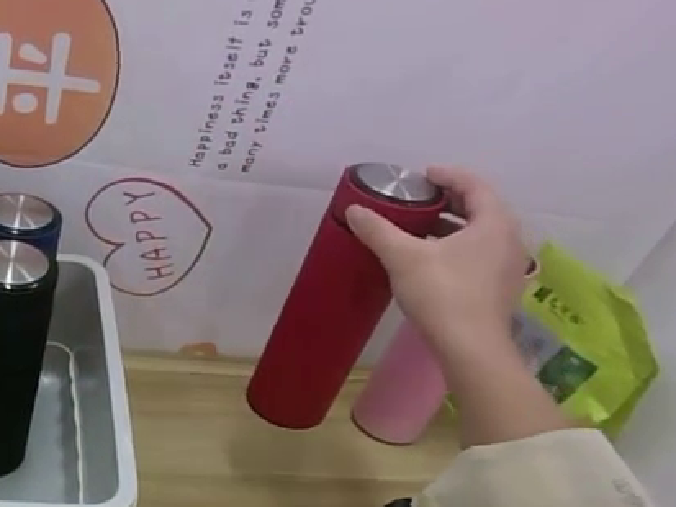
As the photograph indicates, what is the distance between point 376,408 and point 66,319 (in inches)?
11.82

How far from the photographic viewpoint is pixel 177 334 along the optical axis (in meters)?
0.787

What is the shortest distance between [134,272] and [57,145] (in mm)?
160

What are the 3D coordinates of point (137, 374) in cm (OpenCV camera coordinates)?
(-17.4, 12.3, 70.9)

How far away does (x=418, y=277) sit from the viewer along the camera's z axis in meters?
0.474

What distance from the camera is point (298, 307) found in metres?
0.577

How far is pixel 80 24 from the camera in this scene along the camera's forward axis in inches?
21.48

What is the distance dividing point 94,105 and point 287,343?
247 millimetres

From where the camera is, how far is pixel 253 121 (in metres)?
0.636

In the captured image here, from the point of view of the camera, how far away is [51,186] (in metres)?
0.619

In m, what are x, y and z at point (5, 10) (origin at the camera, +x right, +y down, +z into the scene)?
(-0.219, -0.191, 0.518)

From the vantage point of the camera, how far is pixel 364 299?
56.9 centimetres

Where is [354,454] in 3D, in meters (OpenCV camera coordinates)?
(0.017, 0.201, 0.740)

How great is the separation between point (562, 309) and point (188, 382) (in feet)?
1.045

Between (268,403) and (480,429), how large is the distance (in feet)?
0.676

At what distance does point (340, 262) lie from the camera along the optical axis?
0.554 m

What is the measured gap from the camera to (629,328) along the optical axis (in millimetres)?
714
